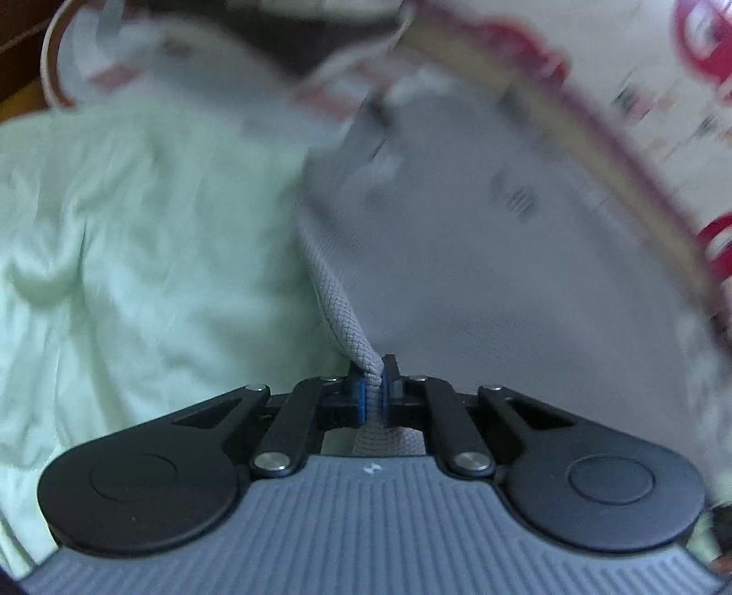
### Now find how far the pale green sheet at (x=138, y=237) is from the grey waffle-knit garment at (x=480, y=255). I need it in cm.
I get 28.8 cm.

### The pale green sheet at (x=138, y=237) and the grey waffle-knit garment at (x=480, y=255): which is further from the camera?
The grey waffle-knit garment is the farther one.

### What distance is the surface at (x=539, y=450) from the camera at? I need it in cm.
About 6.0 cm from the camera.

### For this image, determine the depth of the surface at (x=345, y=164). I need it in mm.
Roughly 317 mm from the viewpoint.

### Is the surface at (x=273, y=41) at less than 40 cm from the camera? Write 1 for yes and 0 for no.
1

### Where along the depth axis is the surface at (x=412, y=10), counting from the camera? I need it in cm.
About 48.4 cm.

